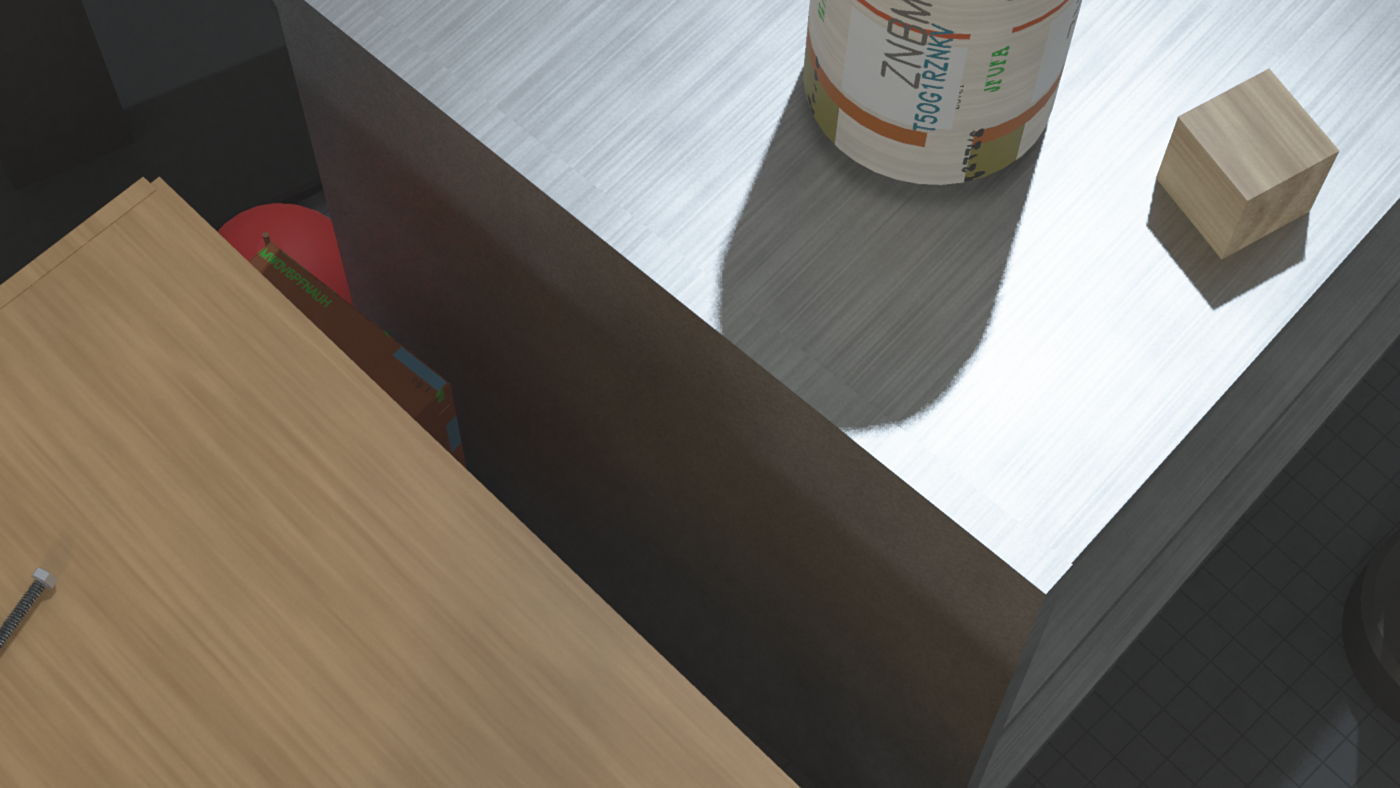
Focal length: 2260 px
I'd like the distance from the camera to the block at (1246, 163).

0.62m

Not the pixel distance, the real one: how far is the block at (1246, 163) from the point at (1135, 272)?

0.04m

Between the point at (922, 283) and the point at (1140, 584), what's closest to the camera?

The point at (922, 283)

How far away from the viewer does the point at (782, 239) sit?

0.64m

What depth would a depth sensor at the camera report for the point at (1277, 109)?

0.62m

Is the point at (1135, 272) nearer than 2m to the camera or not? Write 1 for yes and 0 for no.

1

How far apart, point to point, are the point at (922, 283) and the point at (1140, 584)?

0.31m

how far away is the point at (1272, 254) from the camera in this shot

0.64m

